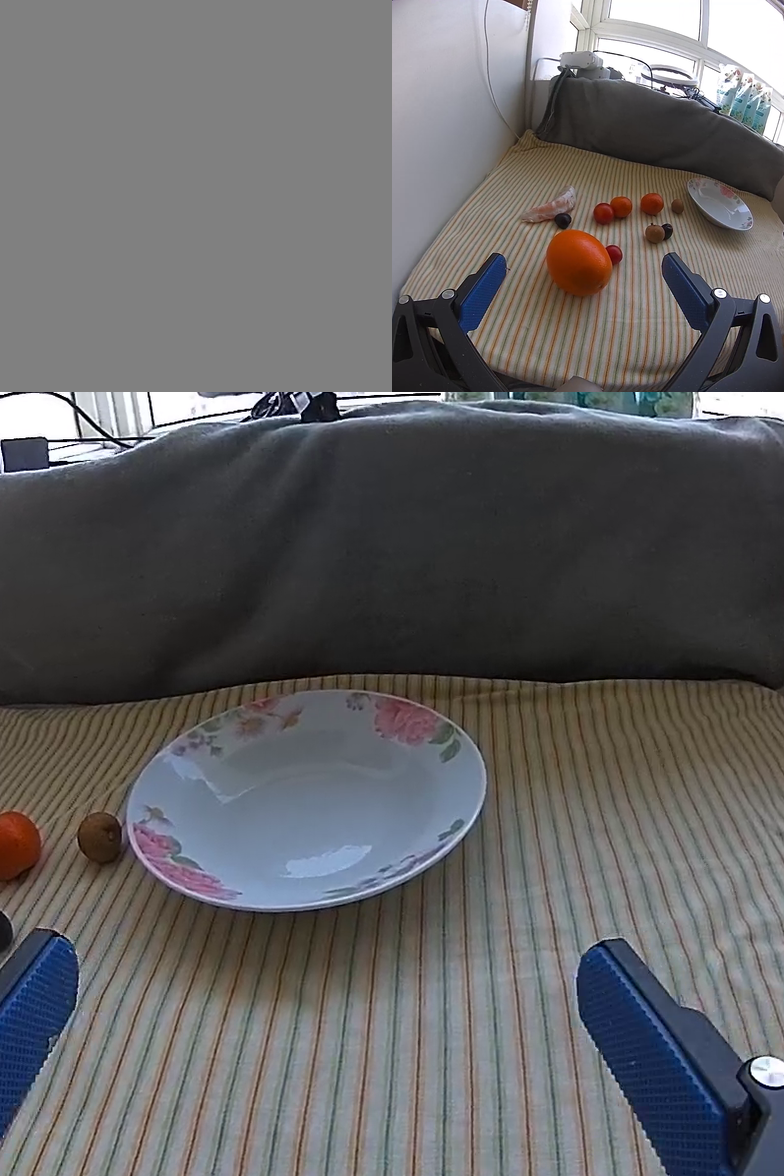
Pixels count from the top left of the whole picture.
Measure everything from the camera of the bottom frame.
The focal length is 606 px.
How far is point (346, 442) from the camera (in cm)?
33.7
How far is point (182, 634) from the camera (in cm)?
41.7
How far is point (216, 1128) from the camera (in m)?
0.178
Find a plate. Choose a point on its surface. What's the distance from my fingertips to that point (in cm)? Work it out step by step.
Where the fingertips would meet: at (327, 934), depth ≈ 12.9 cm
Plate: at (162, 806), depth ≈ 30.5 cm
Ahead = object depth − fingertip depth = 30.5 − 12.9 = 17.6 cm
Right of the fingertips ≈ -8.4 cm
Down from the fingertips ≈ -1.6 cm
Total distance = √(ahead² + right² + down²) = √(17.6² + (-8.4)² + (-1.6)²) = 19.6 cm
